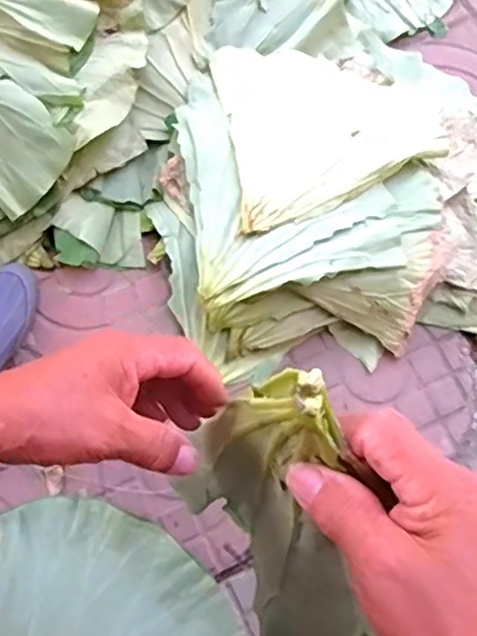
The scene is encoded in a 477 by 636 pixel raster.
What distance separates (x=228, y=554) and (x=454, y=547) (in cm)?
59.8

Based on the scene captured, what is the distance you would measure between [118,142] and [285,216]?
26.2 cm

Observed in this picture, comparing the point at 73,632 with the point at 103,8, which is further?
the point at 103,8

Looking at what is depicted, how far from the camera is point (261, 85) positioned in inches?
38.82

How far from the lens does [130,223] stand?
0.932m

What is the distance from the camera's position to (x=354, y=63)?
102.5 cm

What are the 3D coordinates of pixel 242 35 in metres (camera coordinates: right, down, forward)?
(0.005, -0.433, 1.013)

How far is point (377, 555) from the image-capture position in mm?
287

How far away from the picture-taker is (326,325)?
36.42 inches

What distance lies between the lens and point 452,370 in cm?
94.5

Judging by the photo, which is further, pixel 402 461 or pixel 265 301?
pixel 265 301

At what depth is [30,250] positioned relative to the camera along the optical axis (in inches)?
35.66

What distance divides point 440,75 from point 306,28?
0.235 metres

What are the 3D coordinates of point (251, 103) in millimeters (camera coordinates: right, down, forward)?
(17, -314, 967)

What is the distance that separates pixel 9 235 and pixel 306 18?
563 mm

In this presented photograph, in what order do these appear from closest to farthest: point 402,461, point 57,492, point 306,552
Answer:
point 402,461 < point 306,552 < point 57,492

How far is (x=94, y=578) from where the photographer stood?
2.588ft

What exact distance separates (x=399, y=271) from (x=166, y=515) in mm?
442

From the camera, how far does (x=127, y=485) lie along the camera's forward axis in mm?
840

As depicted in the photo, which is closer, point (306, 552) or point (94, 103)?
point (306, 552)

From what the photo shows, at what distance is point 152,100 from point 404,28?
1.478ft

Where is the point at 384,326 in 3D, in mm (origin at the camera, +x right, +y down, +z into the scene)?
(195, 12, 907)

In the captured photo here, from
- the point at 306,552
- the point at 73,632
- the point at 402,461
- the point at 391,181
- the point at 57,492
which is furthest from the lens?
the point at 391,181
